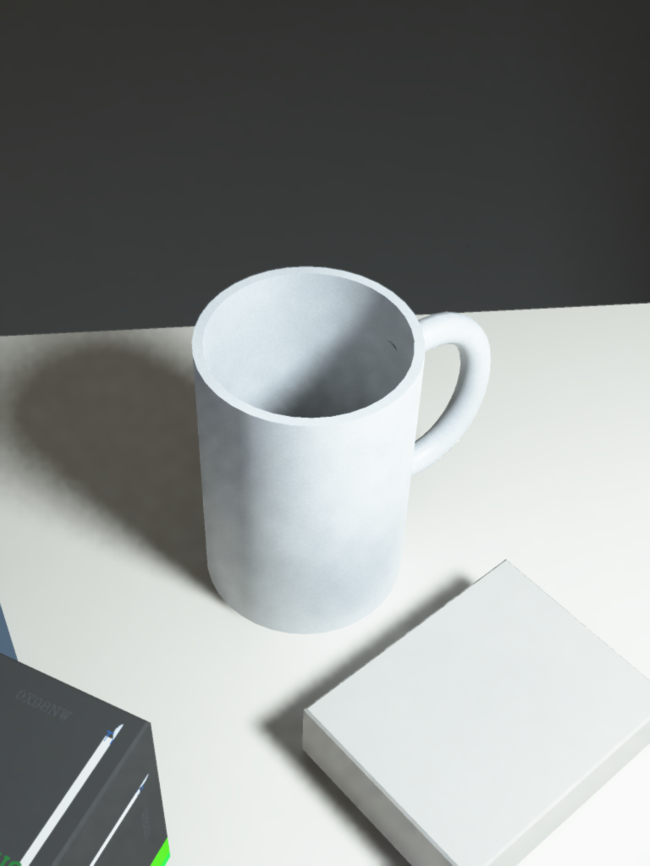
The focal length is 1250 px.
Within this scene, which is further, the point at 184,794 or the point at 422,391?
the point at 422,391

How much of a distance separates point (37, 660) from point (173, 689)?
0.045 m

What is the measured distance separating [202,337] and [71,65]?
1.602m

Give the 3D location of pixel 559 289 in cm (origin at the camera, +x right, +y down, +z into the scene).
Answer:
(28.5, -17.4, 151.8)

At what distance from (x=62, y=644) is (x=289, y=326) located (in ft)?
0.407

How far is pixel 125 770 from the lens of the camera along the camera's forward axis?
29.1 centimetres

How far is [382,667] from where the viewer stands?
0.367 metres

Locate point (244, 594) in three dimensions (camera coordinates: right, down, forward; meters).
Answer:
(-0.026, 0.051, 0.397)

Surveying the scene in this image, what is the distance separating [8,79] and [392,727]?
1.636m

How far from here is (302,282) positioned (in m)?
0.377

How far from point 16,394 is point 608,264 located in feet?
3.917

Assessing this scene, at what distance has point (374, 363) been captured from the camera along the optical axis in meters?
0.390

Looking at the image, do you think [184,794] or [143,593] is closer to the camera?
[184,794]

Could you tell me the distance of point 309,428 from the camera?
1.090 ft

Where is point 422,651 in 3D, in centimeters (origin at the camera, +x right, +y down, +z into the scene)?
(2.9, 6.5, 37.2)

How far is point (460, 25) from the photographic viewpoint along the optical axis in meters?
1.942

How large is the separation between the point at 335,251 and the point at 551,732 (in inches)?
48.93

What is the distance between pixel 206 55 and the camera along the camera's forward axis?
6.113 feet

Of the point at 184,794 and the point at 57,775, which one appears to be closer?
the point at 57,775

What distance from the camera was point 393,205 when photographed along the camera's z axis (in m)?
1.625

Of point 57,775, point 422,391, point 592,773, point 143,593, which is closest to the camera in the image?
point 57,775

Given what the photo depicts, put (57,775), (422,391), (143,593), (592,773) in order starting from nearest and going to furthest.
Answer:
(57,775)
(592,773)
(143,593)
(422,391)

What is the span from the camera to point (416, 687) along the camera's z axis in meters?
0.363
